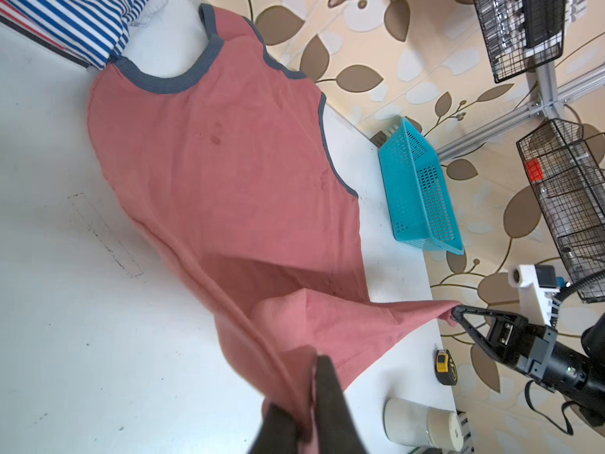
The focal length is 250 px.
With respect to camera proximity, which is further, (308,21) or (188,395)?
(308,21)

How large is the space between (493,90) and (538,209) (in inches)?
12.53

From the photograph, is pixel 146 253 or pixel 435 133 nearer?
pixel 146 253

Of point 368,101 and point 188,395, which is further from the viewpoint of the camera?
point 368,101

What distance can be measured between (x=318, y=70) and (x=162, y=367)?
0.605 m

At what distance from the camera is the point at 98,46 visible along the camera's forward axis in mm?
253

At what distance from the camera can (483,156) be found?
0.783 m

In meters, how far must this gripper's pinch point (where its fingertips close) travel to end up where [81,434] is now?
0.227

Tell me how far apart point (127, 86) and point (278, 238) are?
25.0cm

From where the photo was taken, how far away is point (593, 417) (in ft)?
1.044

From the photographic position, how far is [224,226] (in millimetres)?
333

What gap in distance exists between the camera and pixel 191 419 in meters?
0.252

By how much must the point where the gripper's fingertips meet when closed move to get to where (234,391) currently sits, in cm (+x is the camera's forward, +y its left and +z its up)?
(19.3, 7.8, -12.2)

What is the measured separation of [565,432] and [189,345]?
2.667ft

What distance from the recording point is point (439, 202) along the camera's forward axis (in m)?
0.805

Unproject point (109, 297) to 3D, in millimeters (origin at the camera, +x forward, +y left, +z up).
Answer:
(238, 177, -61)

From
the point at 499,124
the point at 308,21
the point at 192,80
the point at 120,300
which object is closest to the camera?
the point at 120,300

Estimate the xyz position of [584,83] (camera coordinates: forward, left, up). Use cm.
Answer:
(61.8, -71.4, 33.9)

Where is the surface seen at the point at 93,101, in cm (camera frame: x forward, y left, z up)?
(26.1, 21.1, 11.8)

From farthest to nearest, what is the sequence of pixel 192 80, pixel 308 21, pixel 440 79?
1. pixel 440 79
2. pixel 308 21
3. pixel 192 80

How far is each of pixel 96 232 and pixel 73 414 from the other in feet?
0.457

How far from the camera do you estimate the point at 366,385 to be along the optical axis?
0.438 m

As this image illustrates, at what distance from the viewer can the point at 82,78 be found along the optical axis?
27.5 cm

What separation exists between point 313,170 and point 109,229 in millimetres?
343

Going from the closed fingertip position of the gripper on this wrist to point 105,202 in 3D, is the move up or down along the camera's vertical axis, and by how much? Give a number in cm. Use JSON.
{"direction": "up", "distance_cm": 7.3}

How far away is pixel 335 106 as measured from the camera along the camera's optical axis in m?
0.681

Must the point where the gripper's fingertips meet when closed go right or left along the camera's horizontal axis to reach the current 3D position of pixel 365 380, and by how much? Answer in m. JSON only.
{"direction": "right", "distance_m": 0.110}
